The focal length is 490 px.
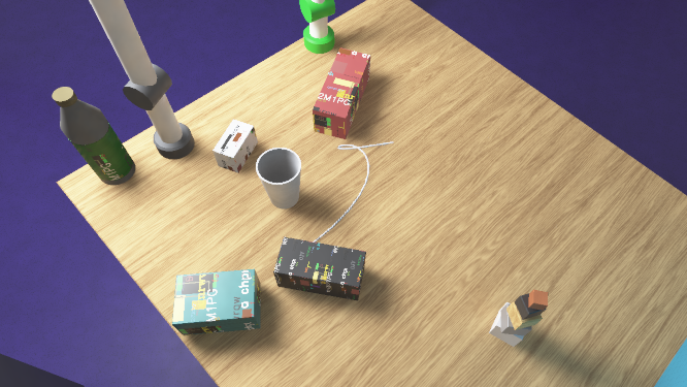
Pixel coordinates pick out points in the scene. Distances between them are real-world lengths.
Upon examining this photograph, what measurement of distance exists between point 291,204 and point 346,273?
19.7 cm

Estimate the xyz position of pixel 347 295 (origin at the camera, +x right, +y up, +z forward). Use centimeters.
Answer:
(0.7, -17.1, 80.9)

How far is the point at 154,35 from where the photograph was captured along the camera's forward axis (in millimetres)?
2315

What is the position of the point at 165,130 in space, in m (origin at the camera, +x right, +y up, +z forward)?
(-0.322, 0.114, 0.916)

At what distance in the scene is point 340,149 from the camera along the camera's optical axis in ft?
3.230

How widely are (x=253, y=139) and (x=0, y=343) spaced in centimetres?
123.2

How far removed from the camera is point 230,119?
102.5 cm

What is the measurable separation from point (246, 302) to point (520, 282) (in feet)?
1.548

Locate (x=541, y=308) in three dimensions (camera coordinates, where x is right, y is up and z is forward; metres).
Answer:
(0.277, -0.161, 0.657)

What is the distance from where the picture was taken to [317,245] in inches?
31.67

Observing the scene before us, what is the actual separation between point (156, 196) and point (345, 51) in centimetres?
47.8

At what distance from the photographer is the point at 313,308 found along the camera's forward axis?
2.677 ft

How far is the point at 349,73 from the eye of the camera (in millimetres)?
1003

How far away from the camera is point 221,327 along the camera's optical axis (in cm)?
77.4

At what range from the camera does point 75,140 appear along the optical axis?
0.827 meters

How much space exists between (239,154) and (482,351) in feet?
1.836

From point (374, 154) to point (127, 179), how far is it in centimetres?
47.2

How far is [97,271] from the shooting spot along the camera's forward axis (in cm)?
171.3
